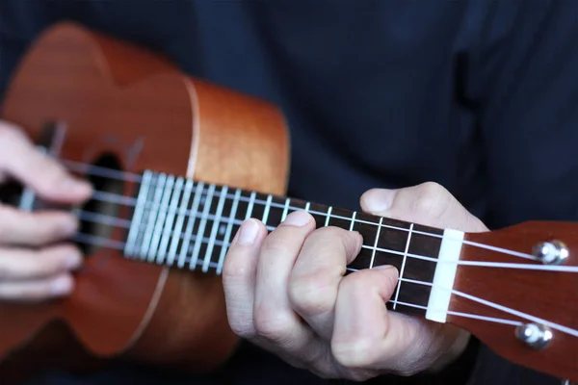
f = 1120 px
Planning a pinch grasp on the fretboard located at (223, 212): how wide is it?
4.8 cm
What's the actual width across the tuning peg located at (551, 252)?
0.9 cm
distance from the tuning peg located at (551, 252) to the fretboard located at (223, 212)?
18.8 cm
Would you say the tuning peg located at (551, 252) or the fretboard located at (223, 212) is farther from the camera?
The fretboard
